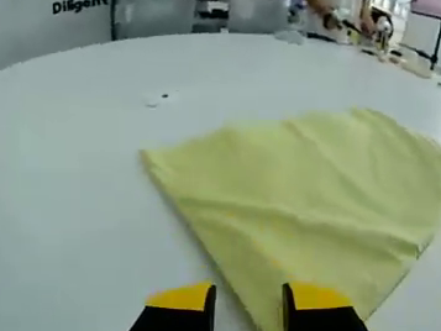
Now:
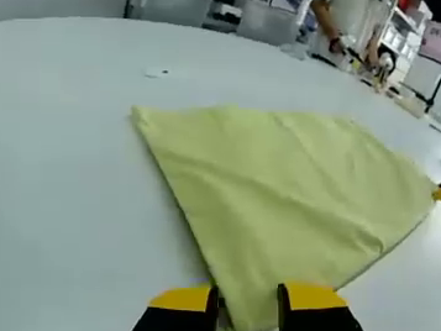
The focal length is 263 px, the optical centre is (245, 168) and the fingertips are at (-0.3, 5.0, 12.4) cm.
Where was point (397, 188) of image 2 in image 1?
[422, 175]
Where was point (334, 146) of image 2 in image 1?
[353, 143]
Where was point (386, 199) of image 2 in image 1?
[413, 192]
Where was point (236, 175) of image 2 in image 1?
[263, 210]
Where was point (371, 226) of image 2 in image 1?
[403, 230]
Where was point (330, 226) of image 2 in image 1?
[365, 245]
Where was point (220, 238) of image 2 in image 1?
[259, 287]
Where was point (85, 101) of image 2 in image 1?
[91, 153]
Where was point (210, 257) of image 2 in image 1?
[250, 308]
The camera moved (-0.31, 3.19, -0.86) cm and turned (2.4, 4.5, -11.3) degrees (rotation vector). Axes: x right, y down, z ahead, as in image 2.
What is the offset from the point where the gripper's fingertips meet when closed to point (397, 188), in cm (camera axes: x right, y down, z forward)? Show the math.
Same point in image 1: (422, 175)
Lens distortion: too large to triangulate
Depth by eye ≈ 27.9 cm
Right of the camera ≈ 18.4 cm
Down from the camera ≈ 2.4 cm
From the fingertips = (right, down, depth) − fingertips = (18.4, 2.4, 27.9) − (-0.3, 5.0, 12.4) = (18.7, -2.6, 15.5) cm
Is that point where the fingertips would close? no
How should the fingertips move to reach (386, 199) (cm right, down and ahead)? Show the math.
Same point in image 1: (413, 192)
Lens distortion: too large to triangulate
Depth by eye ≈ 25.3 cm
Right of the camera ≈ 15.2 cm
Down from the camera ≈ 3.3 cm
From the fingertips = (right, down, depth) − fingertips = (15.2, 3.3, 25.3) − (-0.3, 5.0, 12.4) = (15.5, -1.7, 12.9) cm
Is that point where the fingertips would close? no
